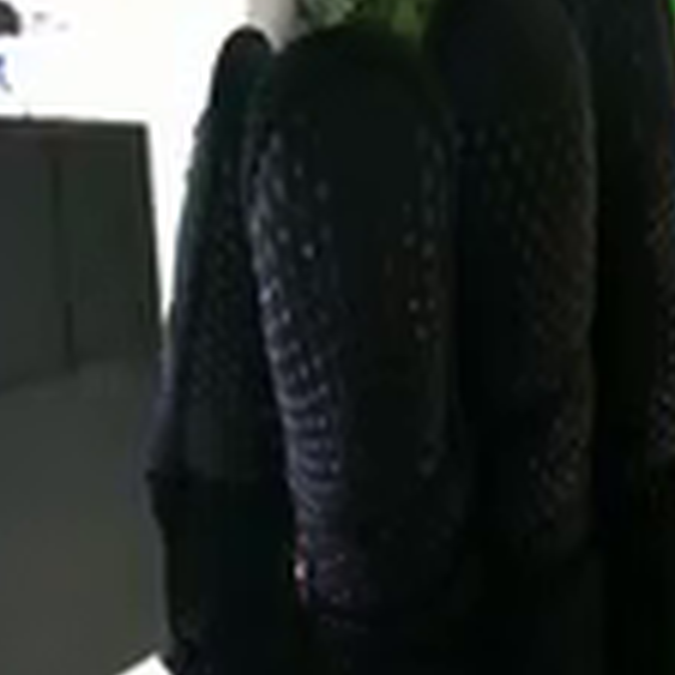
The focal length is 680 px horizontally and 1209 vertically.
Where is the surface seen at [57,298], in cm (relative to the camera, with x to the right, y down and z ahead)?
(-28.5, -2.2, 78.1)

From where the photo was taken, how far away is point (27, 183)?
75.9 centimetres

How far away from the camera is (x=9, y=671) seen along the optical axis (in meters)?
0.768

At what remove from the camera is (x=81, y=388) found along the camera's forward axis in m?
0.800

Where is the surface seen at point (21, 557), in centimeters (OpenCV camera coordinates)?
(-31.9, 12.9, 77.0)

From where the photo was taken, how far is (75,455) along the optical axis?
801 mm

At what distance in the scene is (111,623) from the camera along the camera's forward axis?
0.835 m

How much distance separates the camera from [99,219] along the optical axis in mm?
806

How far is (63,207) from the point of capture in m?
0.783

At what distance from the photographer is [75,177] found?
79.0 centimetres

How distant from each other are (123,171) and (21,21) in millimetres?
138

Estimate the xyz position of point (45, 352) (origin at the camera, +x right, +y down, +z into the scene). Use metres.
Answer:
(-0.295, 0.010, 0.776)

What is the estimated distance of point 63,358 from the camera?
0.788 meters
